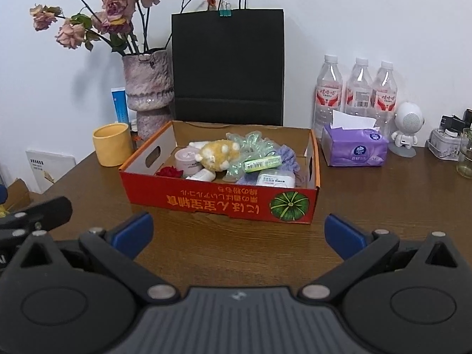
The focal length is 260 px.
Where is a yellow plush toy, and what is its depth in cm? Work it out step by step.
Location: (216, 157)
Opposite edges: (207, 142), (229, 163)
Apparent span = √((229 - 207)² + (163 - 142)²) = 30 px
Real span ≈ 5.7 cm
Distance from the camera = focal length · real span / apparent span = 260 · 5.7 / 30 = 49.4 cm
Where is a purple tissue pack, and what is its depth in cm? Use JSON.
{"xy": [354, 150], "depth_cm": 52.5}
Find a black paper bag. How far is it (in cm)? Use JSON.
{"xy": [226, 63], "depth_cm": 54.6}
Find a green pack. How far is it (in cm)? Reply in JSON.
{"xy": [262, 163], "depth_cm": 44.3}
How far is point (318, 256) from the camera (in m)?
0.338
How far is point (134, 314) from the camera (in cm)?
4.5
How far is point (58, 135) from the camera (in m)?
0.930
